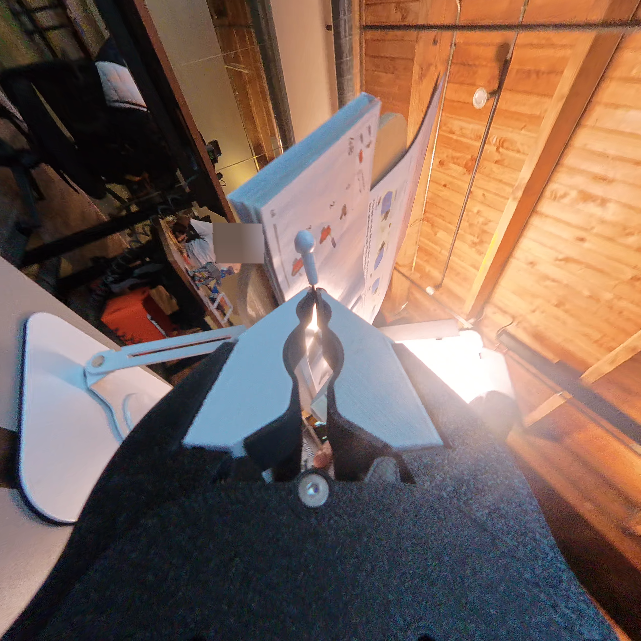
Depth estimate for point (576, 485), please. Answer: About 3.226 m
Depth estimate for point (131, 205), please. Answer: About 2.706 m
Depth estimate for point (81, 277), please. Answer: About 1.550 m
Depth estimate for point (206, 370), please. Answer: About 0.084 m
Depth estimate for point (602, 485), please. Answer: About 2.975 m
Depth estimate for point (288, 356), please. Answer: About 0.093 m
